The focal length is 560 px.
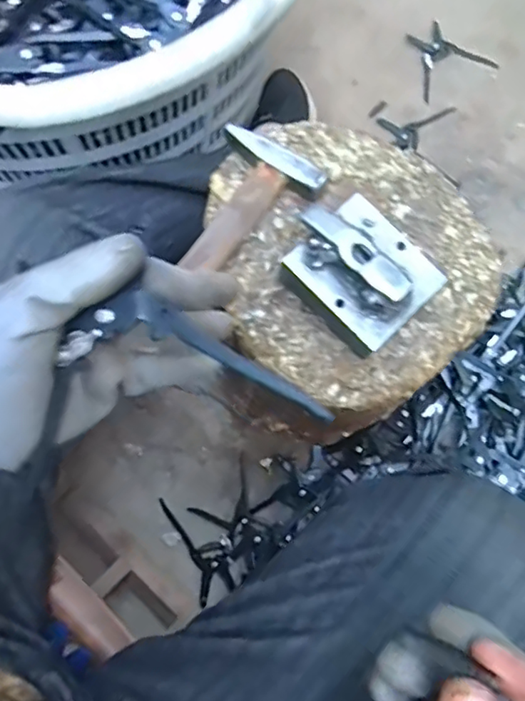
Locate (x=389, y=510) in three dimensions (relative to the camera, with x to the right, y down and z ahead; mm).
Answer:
(76, 96, 334)

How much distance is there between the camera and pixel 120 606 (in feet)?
2.186

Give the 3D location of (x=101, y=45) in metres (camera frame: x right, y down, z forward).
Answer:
(-0.143, -0.271, 0.494)

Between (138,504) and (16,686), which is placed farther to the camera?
(138,504)

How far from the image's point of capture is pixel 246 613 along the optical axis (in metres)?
0.349

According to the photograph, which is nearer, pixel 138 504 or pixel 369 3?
pixel 138 504

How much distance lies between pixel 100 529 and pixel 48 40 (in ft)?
1.691

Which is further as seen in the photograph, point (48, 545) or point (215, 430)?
point (215, 430)

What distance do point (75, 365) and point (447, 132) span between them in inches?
31.73

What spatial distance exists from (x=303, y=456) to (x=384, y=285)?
366mm

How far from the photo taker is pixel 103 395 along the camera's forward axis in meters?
0.274

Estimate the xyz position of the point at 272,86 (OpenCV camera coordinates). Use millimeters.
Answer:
(15, -387, 815)

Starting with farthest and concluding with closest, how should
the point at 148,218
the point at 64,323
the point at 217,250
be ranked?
1. the point at 148,218
2. the point at 217,250
3. the point at 64,323

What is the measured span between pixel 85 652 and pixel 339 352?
31.4 centimetres

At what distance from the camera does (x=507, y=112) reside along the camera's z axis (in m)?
0.870

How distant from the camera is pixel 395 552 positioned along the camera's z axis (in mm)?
314

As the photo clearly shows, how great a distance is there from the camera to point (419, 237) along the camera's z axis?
17.64 inches

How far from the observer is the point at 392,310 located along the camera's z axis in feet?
1.287

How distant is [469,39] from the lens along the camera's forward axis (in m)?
0.930

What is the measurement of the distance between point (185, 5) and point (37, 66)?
0.148 meters

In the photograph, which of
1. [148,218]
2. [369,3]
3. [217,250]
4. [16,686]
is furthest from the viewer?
[369,3]

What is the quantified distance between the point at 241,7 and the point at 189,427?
0.472 metres

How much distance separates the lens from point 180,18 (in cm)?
50.4
